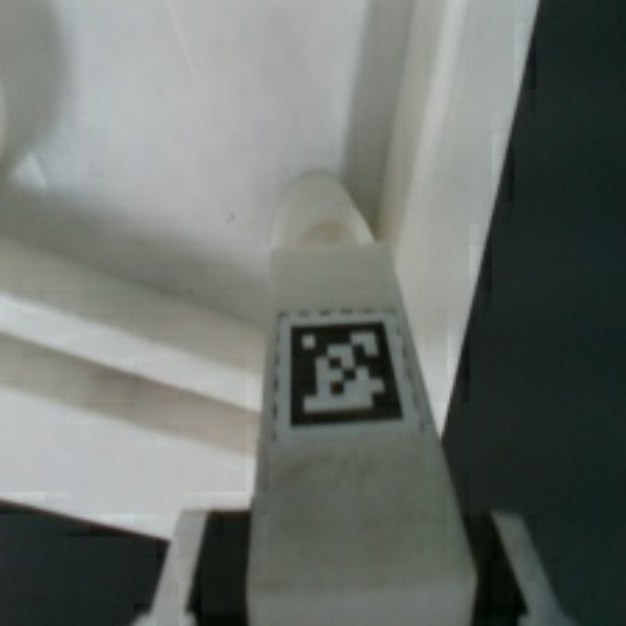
Query: Report the depth value at the spot at pixel <48, 104>.
1. 5.2 in
2. 10.9 in
Result: 1.
Query: Work out how far the spot at pixel <431, 32> is from the spot at pixel <48, 104>.
1. 4.5 in
2. 9.8 in
Result: 1.
Query: Guess how far the spot at pixel <551, 470> is from the lens.
1. 4.1 in
2. 7.5 in
Result: 2.
Query: Tell me the distance from the viewpoint to the spot at pixel <431, 32>.
1. 4.9 in
2. 3.0 in
Result: 1.
Query: Need to know if the spot at pixel <43, 65> is further from the camera than the spot at pixel <546, 510>.
1. No
2. Yes
Result: 1.
